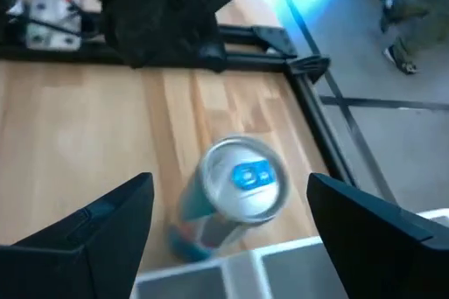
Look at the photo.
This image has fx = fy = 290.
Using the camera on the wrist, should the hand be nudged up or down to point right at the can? down
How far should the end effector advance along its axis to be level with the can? roughly 3.7 centimeters
